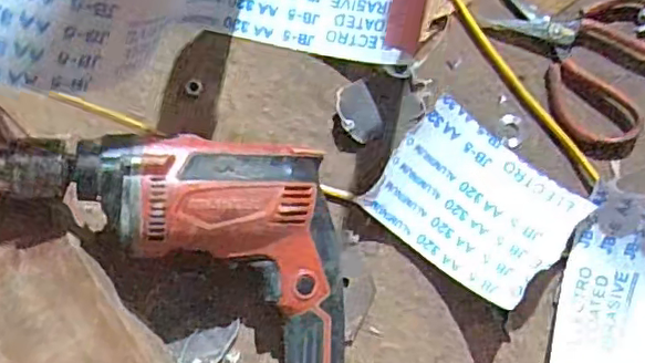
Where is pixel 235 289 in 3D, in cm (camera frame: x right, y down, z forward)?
(-6.9, 8.5, 51.6)

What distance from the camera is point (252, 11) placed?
20.39 inches

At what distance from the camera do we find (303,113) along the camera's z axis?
1.705ft

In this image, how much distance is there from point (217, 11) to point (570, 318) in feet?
1.185

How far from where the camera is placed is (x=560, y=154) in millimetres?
507

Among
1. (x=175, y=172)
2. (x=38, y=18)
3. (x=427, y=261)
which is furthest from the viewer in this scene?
(x=427, y=261)

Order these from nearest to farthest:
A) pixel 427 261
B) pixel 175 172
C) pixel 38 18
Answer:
pixel 38 18
pixel 175 172
pixel 427 261

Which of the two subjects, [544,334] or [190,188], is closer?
[190,188]

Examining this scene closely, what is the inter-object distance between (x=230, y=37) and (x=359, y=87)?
0.110 meters

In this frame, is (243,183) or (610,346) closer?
(243,183)

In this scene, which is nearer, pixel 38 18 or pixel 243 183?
pixel 38 18

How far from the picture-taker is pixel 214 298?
51.7cm

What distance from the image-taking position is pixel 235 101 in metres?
0.521

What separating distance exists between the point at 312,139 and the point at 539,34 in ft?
0.636

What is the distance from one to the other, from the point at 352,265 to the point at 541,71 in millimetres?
211

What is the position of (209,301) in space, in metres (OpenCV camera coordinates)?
(-0.089, 0.094, 0.516)

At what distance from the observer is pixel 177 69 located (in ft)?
1.705

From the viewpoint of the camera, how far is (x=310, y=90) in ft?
1.708

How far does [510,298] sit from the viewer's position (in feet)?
1.515

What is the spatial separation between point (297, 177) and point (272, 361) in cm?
14.8

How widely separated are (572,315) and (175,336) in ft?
1.009

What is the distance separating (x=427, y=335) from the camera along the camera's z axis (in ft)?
1.679

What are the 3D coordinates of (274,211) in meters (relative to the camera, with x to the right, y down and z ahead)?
(-0.033, 0.021, 0.451)
